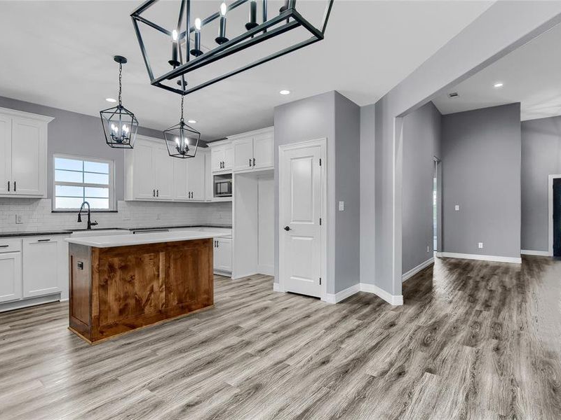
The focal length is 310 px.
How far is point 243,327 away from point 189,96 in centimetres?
314

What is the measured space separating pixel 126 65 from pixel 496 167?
718 cm

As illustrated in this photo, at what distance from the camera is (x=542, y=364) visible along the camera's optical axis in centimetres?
247

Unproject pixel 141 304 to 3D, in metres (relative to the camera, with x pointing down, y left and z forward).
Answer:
(0.96, 1.42, 3.19)

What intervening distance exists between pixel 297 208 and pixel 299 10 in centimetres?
252

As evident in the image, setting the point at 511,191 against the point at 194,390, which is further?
the point at 511,191

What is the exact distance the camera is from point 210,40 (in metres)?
3.02

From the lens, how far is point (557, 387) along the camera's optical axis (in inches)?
85.0

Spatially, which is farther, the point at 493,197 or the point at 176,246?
the point at 493,197

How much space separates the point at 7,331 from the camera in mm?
3223

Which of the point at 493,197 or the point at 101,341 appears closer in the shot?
the point at 101,341

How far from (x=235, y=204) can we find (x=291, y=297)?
2.10 metres

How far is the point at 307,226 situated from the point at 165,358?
8.01 ft

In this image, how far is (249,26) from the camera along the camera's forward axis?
1423 millimetres

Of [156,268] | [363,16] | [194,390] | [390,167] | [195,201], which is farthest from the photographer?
[195,201]

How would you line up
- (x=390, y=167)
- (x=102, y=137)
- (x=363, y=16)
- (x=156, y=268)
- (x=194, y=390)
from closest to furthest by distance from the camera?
1. (x=194, y=390)
2. (x=363, y=16)
3. (x=156, y=268)
4. (x=390, y=167)
5. (x=102, y=137)

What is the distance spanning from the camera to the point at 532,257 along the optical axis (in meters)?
7.19

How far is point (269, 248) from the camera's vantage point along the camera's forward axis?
5.93 m

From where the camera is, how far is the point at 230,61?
132 inches

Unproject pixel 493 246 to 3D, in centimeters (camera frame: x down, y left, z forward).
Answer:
(78, -460, 676)

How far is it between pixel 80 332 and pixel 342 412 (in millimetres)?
2581

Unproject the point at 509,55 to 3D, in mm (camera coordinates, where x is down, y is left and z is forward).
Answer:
(-2101, -3110, 4247)

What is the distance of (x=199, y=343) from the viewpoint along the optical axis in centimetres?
289
